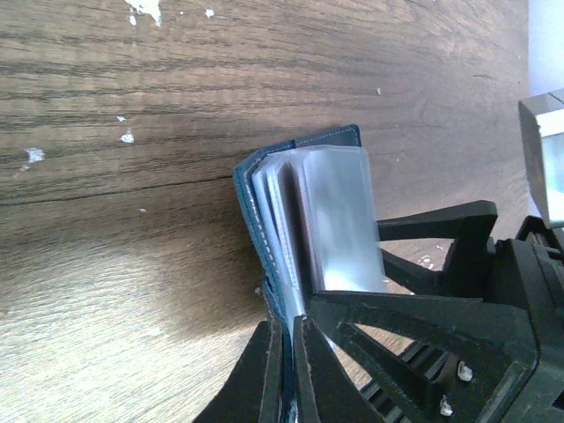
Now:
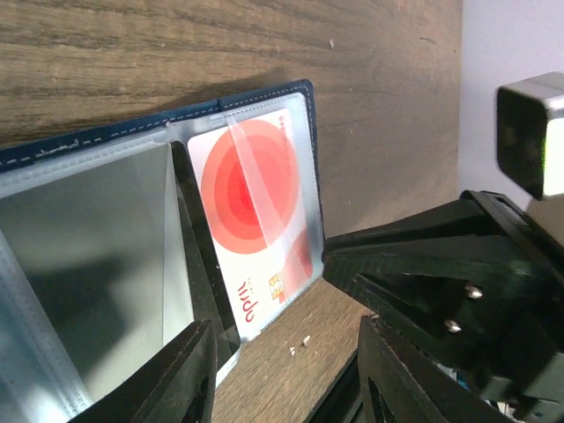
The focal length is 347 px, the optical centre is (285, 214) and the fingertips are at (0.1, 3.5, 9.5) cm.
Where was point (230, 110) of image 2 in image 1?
[301, 146]
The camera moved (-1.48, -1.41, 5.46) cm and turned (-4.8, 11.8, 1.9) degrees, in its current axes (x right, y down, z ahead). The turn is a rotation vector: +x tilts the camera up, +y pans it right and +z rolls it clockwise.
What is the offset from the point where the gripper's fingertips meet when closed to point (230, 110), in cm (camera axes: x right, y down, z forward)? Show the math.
Match in image 1: (301, 146)
Lens distortion: small
With the camera's turn undone = (301, 146) rotated by (4.8, -11.8, -1.9) degrees = (226, 115)
Shift in y = 115 − 110 = 5 px, too small to triangulate
Estimated depth ≈ 12.7 cm
Right of the camera = (x − centre x) × depth ÷ focal length = (230 − 285) × 12.7 ÷ 347 = -2.0 cm
Down from the camera = (y − centre y) × depth ÷ focal length = (110 − 214) × 12.7 ÷ 347 = -3.8 cm
Offset = (right, down, depth) − fingertips = (-2.0, -3.8, 12.7) − (0.1, 3.5, 9.5) = (-2.1, -7.3, 3.2) cm
Would the fingertips close on that exact spot? no
